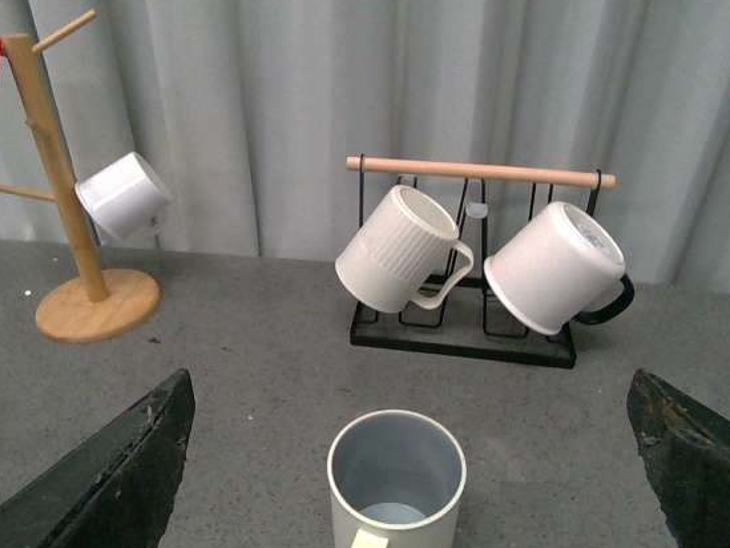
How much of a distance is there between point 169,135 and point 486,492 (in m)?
0.501

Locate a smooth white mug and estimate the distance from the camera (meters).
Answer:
(555, 268), 0.443 meters

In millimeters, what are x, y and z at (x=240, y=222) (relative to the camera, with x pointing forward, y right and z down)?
(678, -161, -66)

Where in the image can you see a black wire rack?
(463, 339)

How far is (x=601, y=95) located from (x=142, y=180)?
1.599 feet

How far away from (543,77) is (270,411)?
45.4 cm

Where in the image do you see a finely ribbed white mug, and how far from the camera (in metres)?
(396, 249), 0.469 metres

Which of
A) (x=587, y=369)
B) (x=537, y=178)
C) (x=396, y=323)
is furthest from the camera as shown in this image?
(x=396, y=323)

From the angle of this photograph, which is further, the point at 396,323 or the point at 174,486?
the point at 396,323

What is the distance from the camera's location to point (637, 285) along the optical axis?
2.148 feet

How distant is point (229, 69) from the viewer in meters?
0.569

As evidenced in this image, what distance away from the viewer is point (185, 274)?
66.3 centimetres

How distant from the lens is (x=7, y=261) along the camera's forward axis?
0.686 metres

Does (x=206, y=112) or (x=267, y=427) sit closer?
(x=267, y=427)

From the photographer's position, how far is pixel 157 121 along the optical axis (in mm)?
626

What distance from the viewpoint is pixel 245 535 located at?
1.224 feet

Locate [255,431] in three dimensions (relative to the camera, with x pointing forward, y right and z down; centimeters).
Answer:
(45.1, -9.3, 13.4)

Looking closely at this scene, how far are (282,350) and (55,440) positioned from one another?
0.699 ft

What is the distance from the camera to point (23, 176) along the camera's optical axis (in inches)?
26.34

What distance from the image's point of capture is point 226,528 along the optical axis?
37.6cm
